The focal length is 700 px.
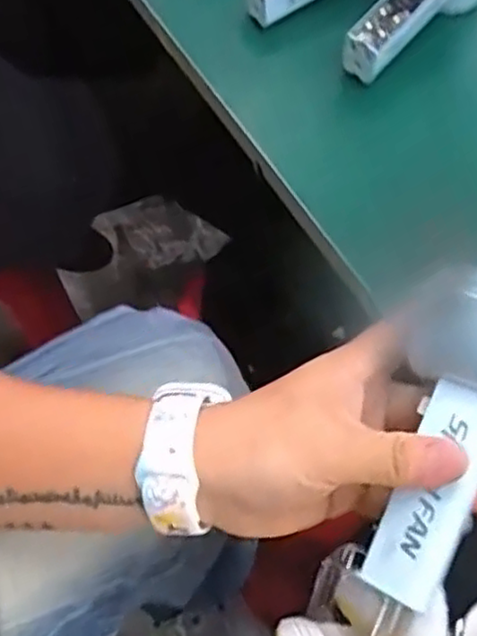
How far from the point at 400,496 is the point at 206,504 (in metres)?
0.087

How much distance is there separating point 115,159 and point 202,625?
2.175 feet

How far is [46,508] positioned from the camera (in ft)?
1.068

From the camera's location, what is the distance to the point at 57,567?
1.280 ft

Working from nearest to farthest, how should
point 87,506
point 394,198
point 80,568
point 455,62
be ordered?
1. point 87,506
2. point 80,568
3. point 455,62
4. point 394,198

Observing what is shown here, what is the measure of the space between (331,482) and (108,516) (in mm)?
108

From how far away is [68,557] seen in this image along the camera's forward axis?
0.389 m

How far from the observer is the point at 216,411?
31.7 cm

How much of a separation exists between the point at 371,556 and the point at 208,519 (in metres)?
0.076

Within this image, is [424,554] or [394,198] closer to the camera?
[424,554]

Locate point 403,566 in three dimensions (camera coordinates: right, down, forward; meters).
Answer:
(0.073, 0.109, 0.303)

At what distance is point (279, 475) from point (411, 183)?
468 millimetres

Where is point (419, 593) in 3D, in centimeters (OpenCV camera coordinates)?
(7.9, 12.1, 30.3)

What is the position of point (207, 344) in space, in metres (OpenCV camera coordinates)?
(-0.020, 0.017, 0.455)

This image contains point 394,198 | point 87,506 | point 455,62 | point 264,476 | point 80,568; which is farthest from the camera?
point 394,198

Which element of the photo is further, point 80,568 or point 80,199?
point 80,199

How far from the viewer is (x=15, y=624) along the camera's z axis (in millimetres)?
393

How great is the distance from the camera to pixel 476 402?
0.985 feet

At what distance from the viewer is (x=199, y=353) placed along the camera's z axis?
17.47 inches

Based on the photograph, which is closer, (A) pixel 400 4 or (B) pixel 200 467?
(B) pixel 200 467

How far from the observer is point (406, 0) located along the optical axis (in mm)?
490

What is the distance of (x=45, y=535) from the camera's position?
15.13 inches

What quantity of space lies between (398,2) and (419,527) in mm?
367
